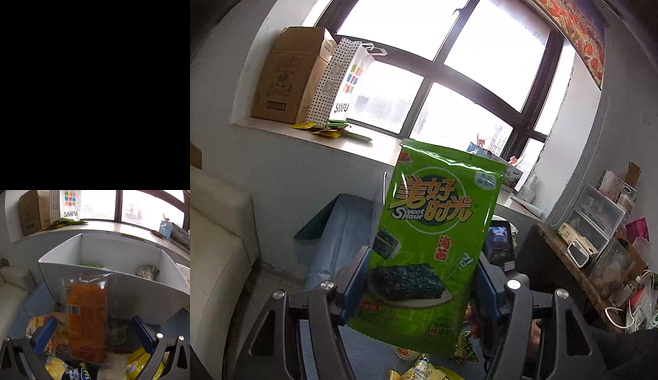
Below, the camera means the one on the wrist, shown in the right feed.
The green seaweed bag @ (429, 242): how wide?

It measures about 0.067 meters.

Guess how far the green seaweed bag @ (429, 242) is from the lens.

Approximately 0.109 meters.

